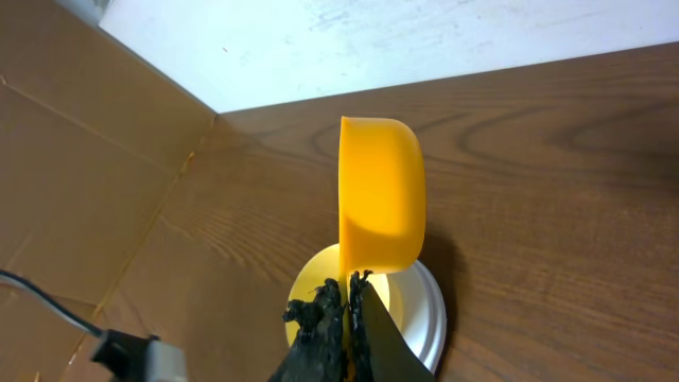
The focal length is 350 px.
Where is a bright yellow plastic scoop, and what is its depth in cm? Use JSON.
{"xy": [383, 196], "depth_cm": 10.1}
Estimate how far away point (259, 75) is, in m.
0.708
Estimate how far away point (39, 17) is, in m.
0.745
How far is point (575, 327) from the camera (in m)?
0.263
